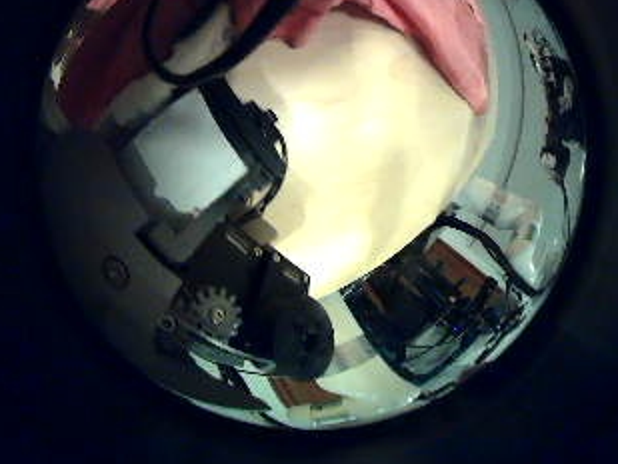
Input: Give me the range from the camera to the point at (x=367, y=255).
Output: approx. 18.7 cm
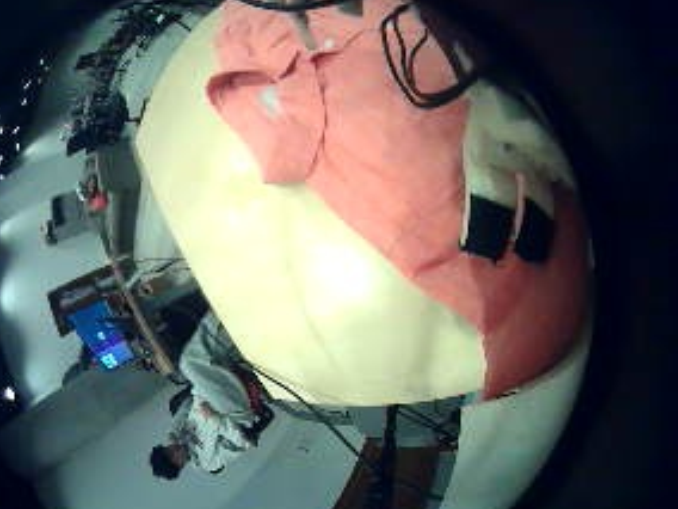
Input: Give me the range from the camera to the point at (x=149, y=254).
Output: approx. 179.6 cm
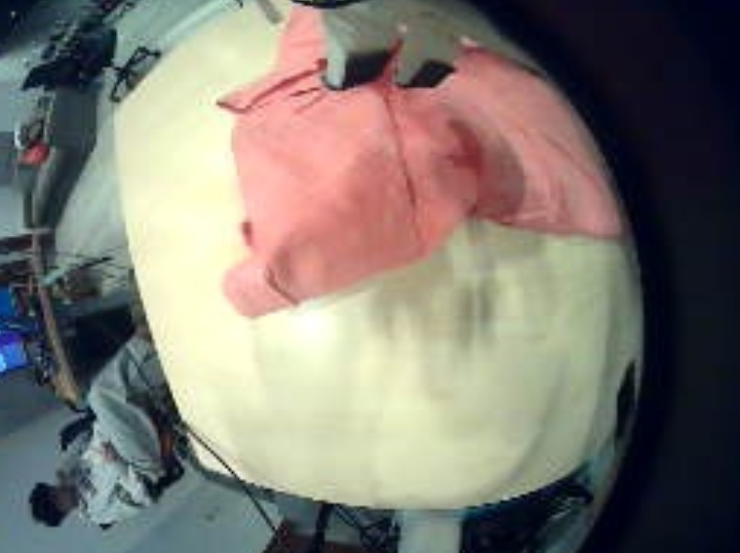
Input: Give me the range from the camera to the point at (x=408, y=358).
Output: approx. 20.3 cm
